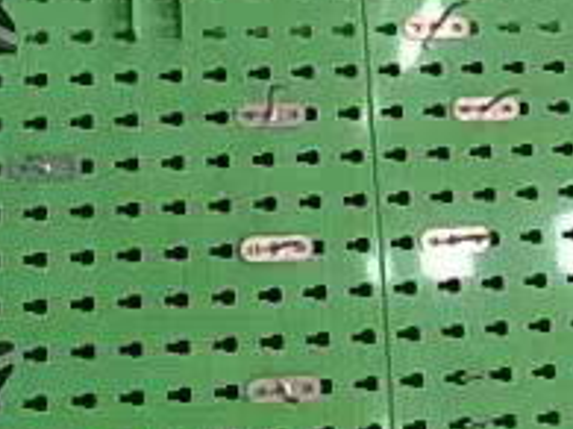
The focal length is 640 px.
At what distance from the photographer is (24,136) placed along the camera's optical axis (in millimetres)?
764

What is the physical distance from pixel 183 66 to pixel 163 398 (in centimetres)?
40.3

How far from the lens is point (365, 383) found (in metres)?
0.790

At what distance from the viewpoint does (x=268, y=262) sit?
2.525 ft

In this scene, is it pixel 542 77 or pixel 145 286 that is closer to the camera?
pixel 145 286

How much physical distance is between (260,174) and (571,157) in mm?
404

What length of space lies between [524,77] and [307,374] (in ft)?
1.550

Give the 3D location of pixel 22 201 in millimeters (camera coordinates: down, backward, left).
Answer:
(-16, -754, 316)

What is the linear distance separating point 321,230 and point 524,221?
260mm

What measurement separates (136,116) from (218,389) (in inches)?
13.94

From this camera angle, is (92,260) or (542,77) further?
(542,77)

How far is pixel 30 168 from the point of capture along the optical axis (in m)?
0.758

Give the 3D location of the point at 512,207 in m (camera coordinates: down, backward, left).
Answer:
(-0.010, -0.805, -0.287)

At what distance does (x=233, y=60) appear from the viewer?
794 millimetres

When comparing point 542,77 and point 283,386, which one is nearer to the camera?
point 283,386

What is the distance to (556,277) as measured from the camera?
31.57 inches

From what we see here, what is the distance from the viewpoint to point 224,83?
78.9 centimetres

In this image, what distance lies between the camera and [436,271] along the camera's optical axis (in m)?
0.788

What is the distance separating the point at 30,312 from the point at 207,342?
0.209 meters

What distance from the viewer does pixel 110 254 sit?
29.75 inches

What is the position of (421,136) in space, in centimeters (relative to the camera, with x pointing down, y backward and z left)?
(-9.9, -80.4, -17.2)
